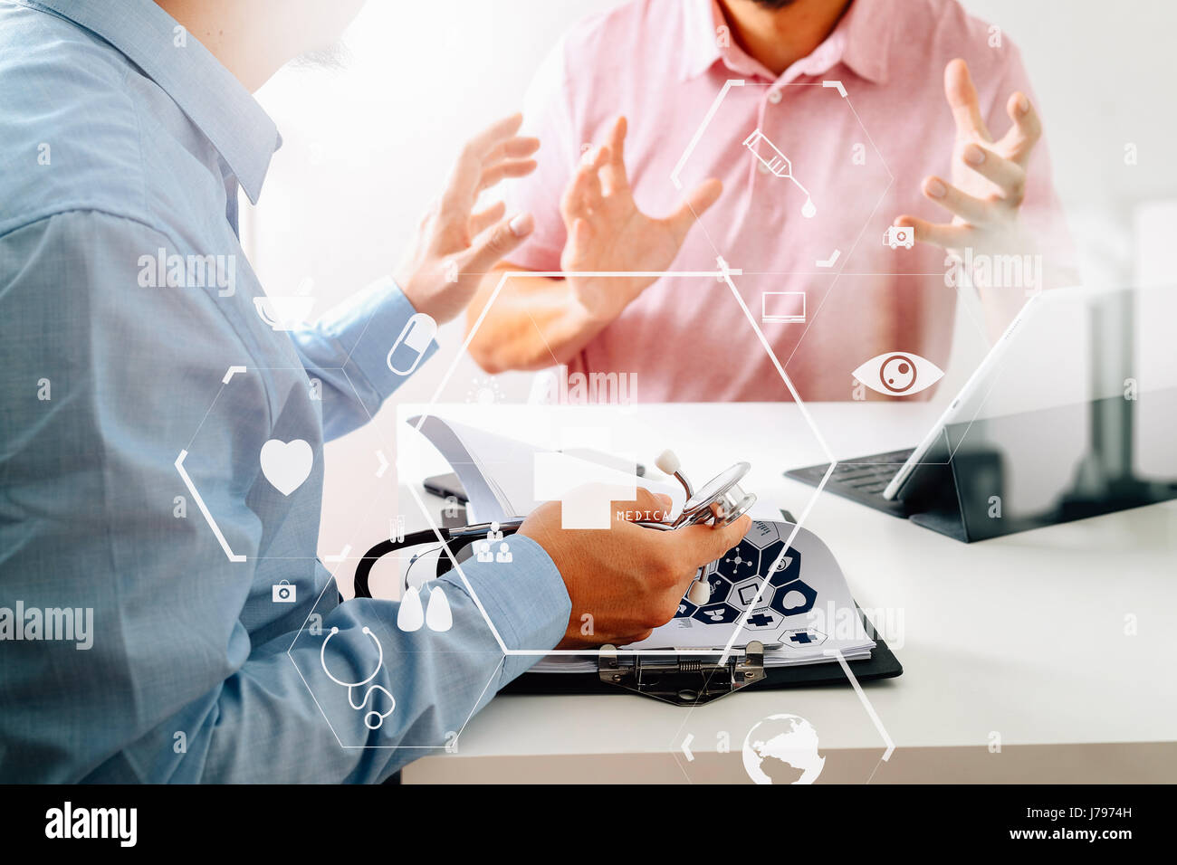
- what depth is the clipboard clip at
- The clipboard clip sits about 710 mm away.
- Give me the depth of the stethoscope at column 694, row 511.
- Looks like 732 mm.
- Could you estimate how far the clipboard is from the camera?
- About 707 mm from the camera.
